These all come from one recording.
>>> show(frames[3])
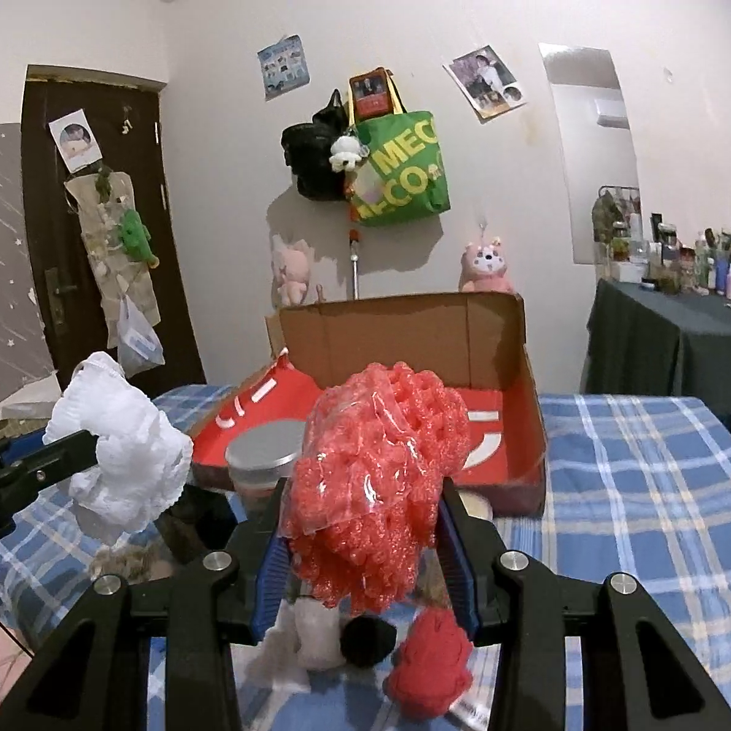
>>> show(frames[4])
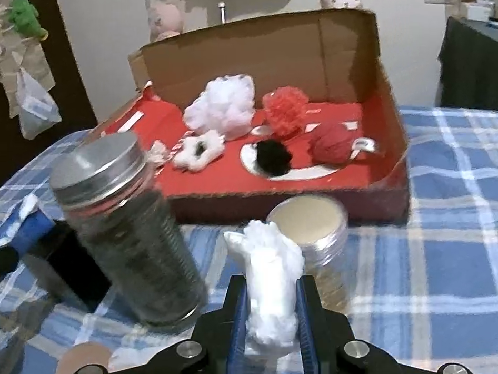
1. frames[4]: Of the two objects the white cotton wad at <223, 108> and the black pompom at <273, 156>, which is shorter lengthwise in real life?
the black pompom
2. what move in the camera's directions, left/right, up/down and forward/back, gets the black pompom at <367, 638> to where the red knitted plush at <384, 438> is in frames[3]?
right by 3mm / up by 127mm / back by 84mm
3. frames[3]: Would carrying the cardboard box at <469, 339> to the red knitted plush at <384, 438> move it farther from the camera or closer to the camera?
closer
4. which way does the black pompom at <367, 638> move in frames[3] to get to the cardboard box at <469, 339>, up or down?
up
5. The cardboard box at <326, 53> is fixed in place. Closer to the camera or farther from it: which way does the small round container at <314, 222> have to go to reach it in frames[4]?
farther
